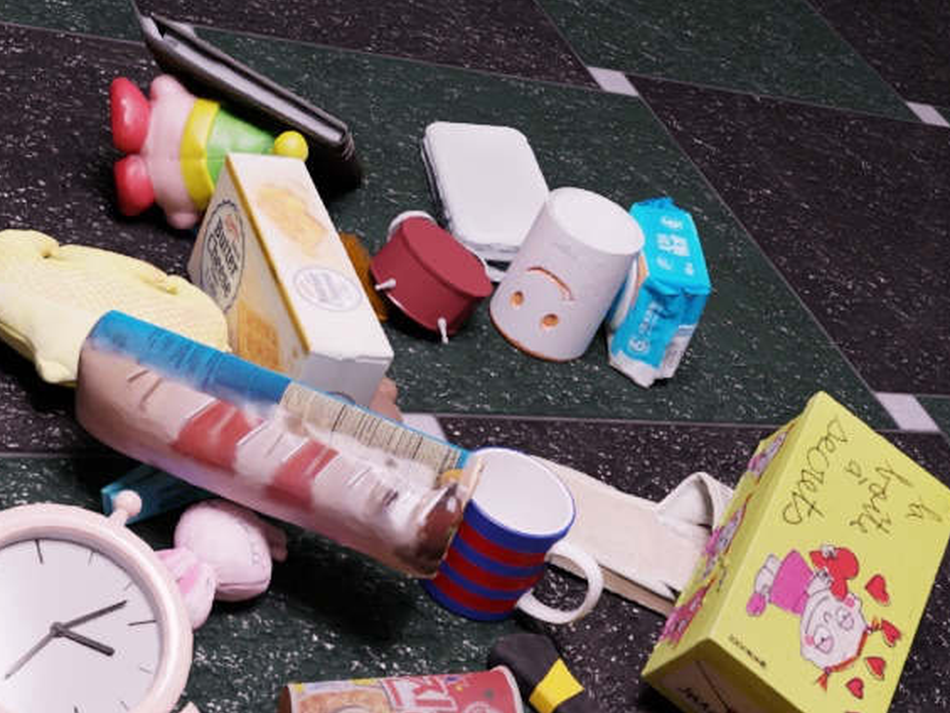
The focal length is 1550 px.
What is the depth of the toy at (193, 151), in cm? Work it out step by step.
Opposite edges: (114, 145), (308, 145)
True size ~ 13.7 cm
Apparent size = 308 - 114 = 194 px
Distance from the camera = focal length * true size / apparent size = 1550 * 13.7 / 194 = 109.5 cm
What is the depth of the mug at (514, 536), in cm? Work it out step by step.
Opposite edges: (425, 582), (603, 581)
True size ~ 10.7 cm
Apparent size = sqrt((603 - 425)**2 + (582 - 581)**2) = 178 px
Distance from the camera = focal length * true size / apparent size = 1550 * 10.7 / 178 = 93.2 cm
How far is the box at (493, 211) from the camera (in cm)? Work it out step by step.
Opposite edges: (446, 122), (496, 282)
True size ~ 13.9 cm
Apparent size = sqrt((496 - 446)**2 + (282 - 122)**2) = 168 px
Distance from the camera = focal length * true size / apparent size = 1550 * 13.9 / 168 = 128.2 cm
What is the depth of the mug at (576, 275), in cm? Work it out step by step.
Opposite edges: (608, 198), (522, 351)
True size ~ 13.2 cm
Apparent size = sqrt((608 - 522)**2 + (351 - 198)**2) = 176 px
Distance from the camera = focal length * true size / apparent size = 1550 * 13.2 / 176 = 116.2 cm
